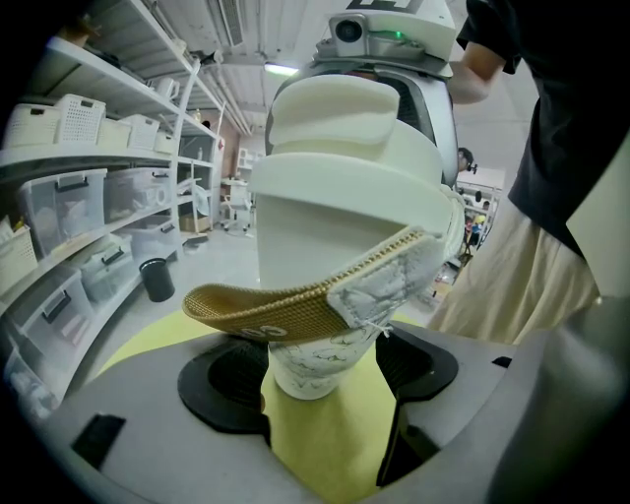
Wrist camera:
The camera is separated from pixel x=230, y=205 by 2088 mm.
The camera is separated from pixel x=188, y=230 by 1418 mm.
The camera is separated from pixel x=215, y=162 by 1775 mm.
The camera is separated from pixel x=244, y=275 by 1367 mm.
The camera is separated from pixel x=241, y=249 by 1813 mm.
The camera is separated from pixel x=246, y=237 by 2195 mm.
